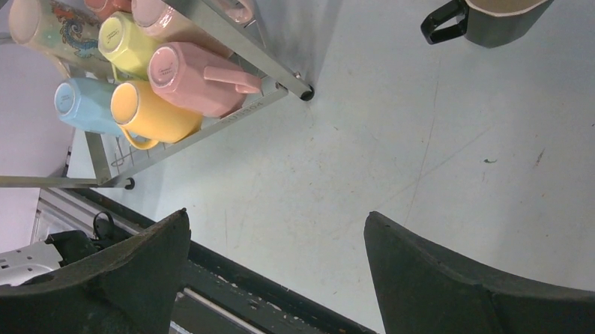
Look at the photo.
If the pink mug at x=201, y=82 were nudged slightly to the right from the camera's view, would the pink mug at x=201, y=82 and the black cup end up closer together or further apart? closer together
Zoomed in at the top of this image and scrolling down, which of the black cup or the pink mug at x=201, y=82 comes into view first? the black cup
Suppose the black cup gets flicked horizontally so it crosses the whole picture before leaving. Does it go right or left? left
